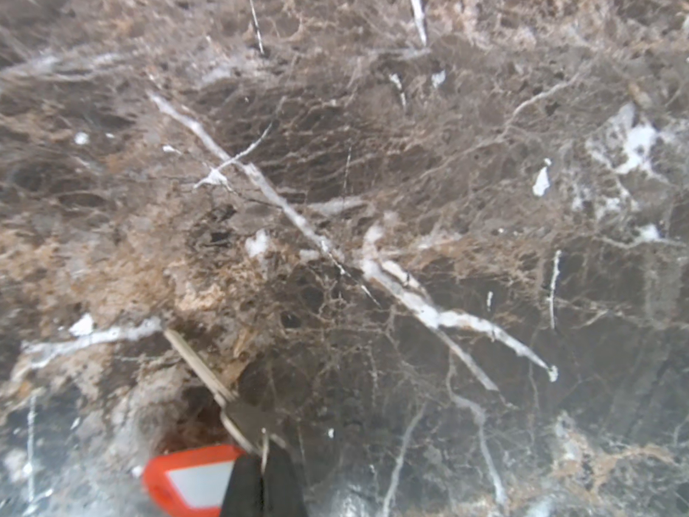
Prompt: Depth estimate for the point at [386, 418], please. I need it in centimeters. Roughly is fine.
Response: 15cm or so.

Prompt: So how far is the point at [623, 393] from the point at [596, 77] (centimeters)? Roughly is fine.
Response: Straight line: 12cm.

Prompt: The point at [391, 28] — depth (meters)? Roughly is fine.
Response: Close to 0.16m.

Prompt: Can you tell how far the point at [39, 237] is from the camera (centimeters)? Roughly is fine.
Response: It's 11cm away.

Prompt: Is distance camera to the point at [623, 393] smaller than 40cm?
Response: yes

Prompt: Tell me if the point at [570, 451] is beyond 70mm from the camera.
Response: yes

